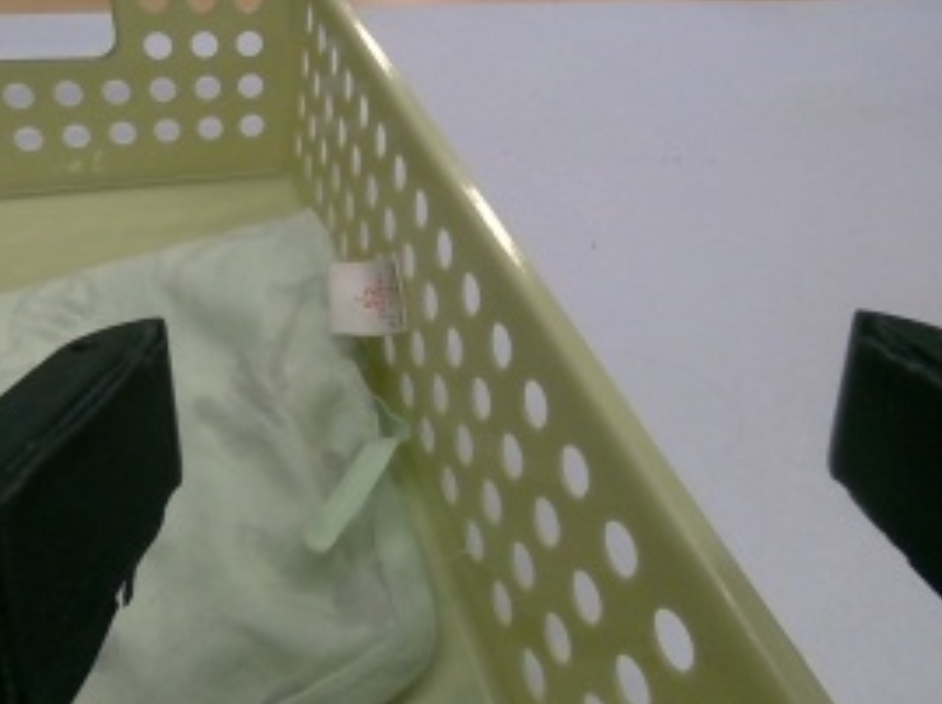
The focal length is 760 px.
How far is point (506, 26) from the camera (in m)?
0.430
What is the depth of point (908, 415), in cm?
8.0
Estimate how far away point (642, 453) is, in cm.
11.6
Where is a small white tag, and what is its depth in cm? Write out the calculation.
Pixel: (369, 313)
Edges: (367, 260), (367, 334)
Span in pixels = 334 - 260 = 74 px
True span ≈ 2.0 cm
Distance = focal length * true span / span in pixels = 760 * 2.0 / 74 = 20.5 cm
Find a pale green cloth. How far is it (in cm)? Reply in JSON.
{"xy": [271, 628], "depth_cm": 15.4}
